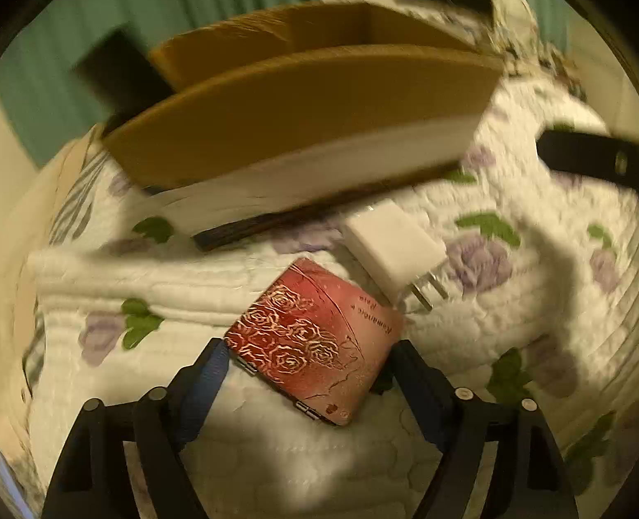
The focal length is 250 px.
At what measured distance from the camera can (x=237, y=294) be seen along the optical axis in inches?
4.84

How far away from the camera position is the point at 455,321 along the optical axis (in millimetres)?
116

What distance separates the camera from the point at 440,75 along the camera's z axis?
0.09 meters

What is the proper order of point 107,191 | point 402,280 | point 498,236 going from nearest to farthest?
point 402,280 < point 498,236 < point 107,191

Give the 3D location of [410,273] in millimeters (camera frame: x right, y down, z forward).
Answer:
(42, 6, 113)

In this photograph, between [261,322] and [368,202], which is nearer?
[261,322]

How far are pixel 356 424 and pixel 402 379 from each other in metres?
0.03

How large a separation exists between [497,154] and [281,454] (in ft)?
0.83

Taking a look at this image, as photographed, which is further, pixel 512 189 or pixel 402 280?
pixel 512 189

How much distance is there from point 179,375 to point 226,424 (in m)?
0.03

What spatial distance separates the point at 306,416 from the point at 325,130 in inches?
4.75

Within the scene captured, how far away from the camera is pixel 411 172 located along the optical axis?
0.15 metres

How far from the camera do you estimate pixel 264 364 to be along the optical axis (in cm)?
9.4

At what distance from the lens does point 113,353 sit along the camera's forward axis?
3.68 inches

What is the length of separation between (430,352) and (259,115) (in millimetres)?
128

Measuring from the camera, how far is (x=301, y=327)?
105mm

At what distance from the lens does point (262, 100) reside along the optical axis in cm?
7.9

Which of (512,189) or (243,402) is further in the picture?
(512,189)

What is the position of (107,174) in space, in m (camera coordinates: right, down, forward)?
(-0.230, -0.099, 0.194)

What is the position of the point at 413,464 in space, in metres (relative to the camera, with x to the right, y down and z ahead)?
(0.041, 0.084, 0.074)

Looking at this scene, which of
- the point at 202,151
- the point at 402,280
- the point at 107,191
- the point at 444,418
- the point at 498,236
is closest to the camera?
the point at 444,418

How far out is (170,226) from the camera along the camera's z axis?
0.522 ft

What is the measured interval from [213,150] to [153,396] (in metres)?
0.09
